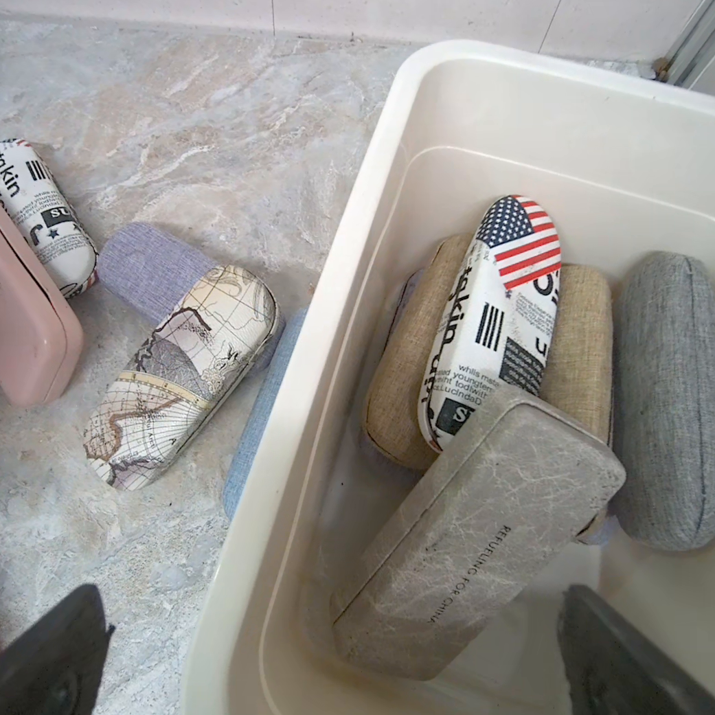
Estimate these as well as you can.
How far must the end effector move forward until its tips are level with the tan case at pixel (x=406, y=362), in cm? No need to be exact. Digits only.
18
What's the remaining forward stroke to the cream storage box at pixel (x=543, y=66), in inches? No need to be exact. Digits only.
8
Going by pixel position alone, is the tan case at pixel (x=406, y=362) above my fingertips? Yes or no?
yes
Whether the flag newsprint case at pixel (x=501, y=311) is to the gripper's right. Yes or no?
yes
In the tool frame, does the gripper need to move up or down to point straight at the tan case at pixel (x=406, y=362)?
down
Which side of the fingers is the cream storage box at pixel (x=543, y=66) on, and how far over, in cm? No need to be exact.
right: 11
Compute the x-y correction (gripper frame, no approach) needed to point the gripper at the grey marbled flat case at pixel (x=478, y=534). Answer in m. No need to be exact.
right: 0.07 / down: 0.08
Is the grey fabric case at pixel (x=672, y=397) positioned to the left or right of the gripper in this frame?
right
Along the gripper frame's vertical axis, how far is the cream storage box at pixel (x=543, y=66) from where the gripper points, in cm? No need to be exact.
up: 10
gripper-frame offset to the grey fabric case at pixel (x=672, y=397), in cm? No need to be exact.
right: 18 / down: 4 / forward: 14
